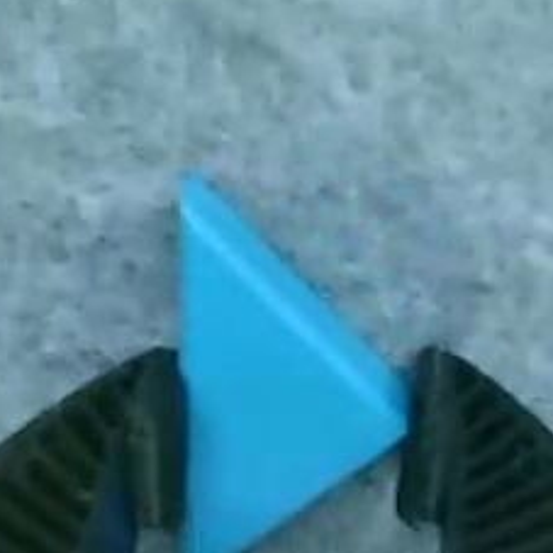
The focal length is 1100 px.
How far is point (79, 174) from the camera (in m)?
0.111
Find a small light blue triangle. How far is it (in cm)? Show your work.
Pixel: (261, 317)
Endpoints: (184, 378), (398, 376)
Size in the image = sqrt((398 - 184)^2 + (378 - 376)^2) = 214 px
Actual size: about 2.2 cm
Depth = focal length * actual size / size in the image = 1100 * 2.2 / 214 = 11.3 cm
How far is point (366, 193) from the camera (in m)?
0.110
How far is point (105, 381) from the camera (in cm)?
10.9
